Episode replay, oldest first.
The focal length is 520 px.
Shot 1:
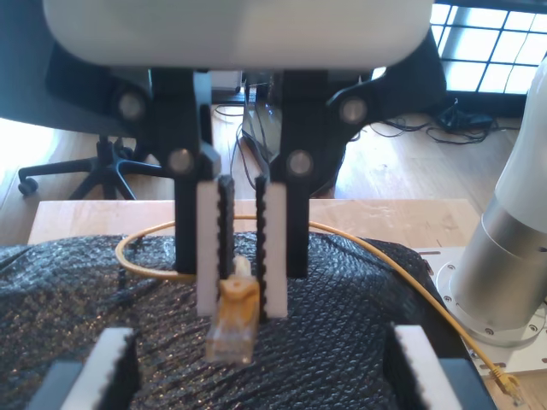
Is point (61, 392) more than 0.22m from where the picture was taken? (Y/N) N.
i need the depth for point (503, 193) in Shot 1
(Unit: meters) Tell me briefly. Depth: 0.517m.
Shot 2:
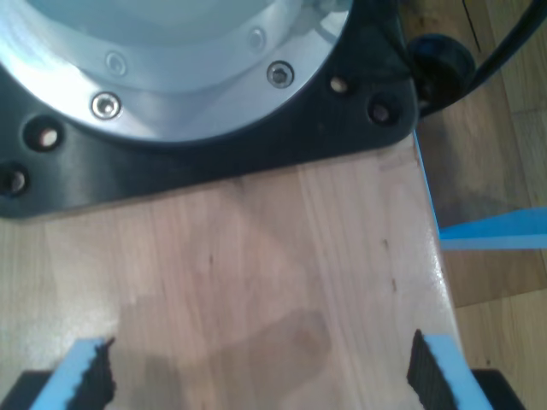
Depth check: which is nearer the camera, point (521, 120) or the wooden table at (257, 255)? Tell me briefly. The wooden table at (257, 255), it seems.
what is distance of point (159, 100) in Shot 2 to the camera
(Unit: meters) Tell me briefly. Its depth is about 0.133m.
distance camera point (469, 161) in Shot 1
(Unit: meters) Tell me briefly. 2.280m, roughly.
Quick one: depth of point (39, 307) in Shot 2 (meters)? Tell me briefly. Its depth is about 0.166m.
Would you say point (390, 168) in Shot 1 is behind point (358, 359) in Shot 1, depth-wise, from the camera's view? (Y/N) Y.
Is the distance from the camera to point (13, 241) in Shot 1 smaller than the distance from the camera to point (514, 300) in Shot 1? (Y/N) N.
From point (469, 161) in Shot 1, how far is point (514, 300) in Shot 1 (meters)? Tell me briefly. Somewhere around 1.852m.
